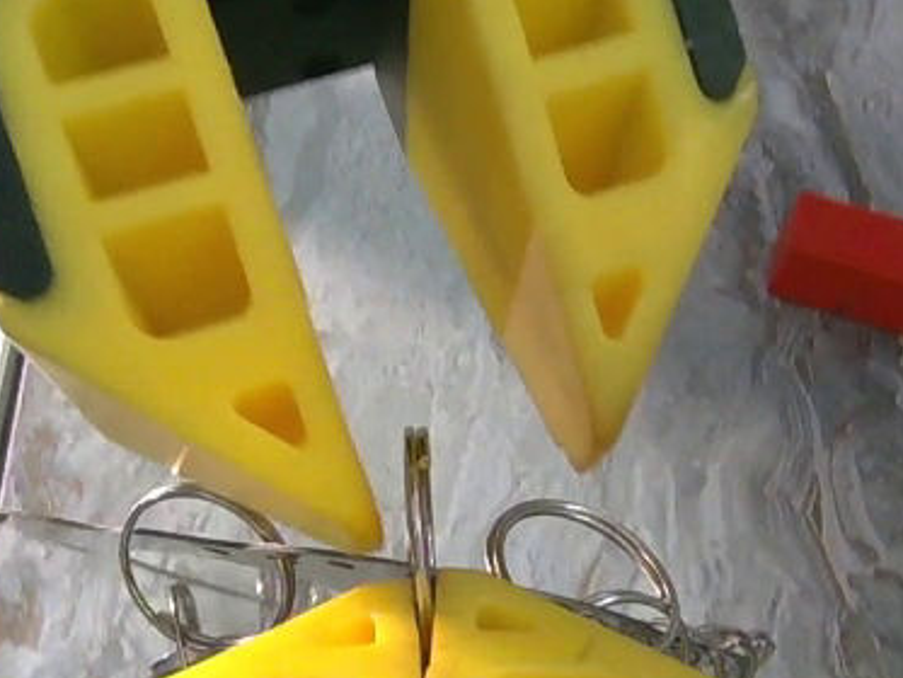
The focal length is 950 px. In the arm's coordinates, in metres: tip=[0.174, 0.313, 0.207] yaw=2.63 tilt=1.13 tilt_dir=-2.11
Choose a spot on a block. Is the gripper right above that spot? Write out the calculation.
Block: at (870, 267)
Spot straight below the gripper: below the picture
Gap right in the picture: about 0.166 m
Gap up in the picture: about 0.174 m
Picture right, in the arm's axes = (cos(yaw), sin(yaw)) = (cos(2.63), sin(2.63)) = (-0.872, 0.490)
Picture up, in the arm's axes = (-sin(yaw), cos(yaw)) = (-0.490, -0.872)
Move = gap right * picture right + gap up * picture up = 0.166 * (-0.872, 0.490) + 0.174 * (-0.490, -0.872) = (-0.230, -0.070) m
Target = tip + move = (0.174, 0.313) + (-0.230, -0.070) = (-0.056, 0.243) m
Distance to move = sqrt((-0.230)^2 + (-0.070)^2) = 0.240 m
Lined up (within 0.02 m)? 0.240 >= 0.02, so no
